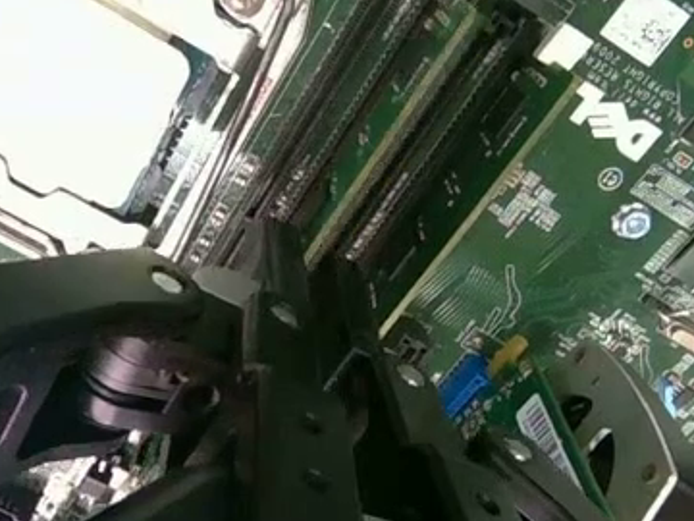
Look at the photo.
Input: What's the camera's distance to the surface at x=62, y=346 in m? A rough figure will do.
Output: 0.09
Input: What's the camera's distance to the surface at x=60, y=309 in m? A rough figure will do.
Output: 0.09
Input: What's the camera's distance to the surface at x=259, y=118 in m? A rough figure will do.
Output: 0.16
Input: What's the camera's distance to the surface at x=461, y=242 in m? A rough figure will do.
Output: 0.18
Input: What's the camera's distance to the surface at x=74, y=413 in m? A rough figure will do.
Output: 0.10
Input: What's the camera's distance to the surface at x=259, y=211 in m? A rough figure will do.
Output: 0.17
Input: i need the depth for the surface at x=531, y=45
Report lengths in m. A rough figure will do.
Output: 0.15
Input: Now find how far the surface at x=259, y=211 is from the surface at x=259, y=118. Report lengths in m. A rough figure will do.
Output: 0.02
